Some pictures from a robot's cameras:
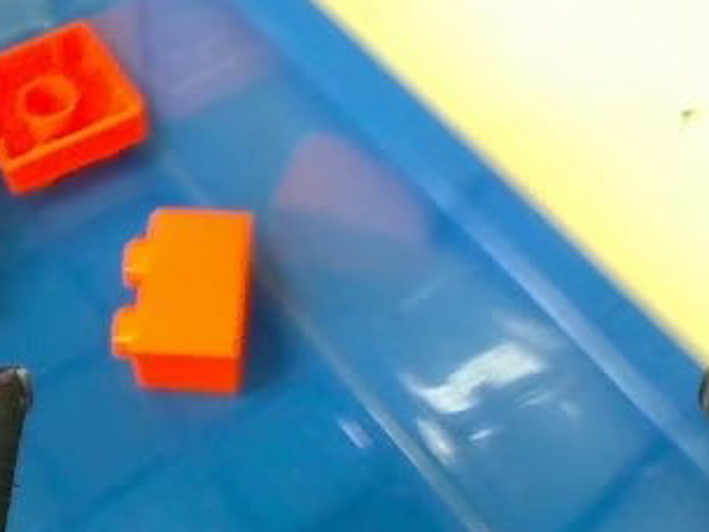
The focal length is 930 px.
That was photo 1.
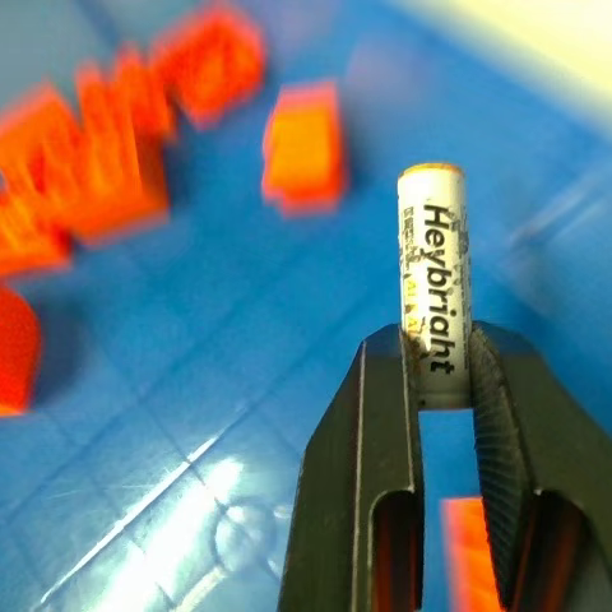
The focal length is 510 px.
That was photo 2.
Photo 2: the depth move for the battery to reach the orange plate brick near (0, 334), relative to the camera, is farther
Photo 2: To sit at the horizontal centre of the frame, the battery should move left.
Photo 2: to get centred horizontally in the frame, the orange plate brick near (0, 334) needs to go right.
